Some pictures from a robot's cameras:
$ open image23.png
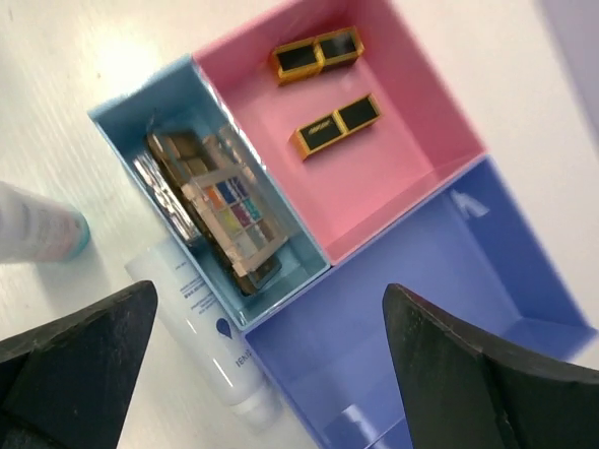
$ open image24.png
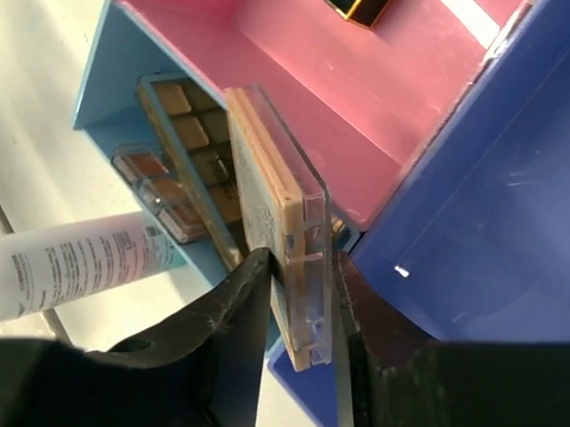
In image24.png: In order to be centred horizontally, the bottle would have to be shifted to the right.
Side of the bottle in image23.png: left.
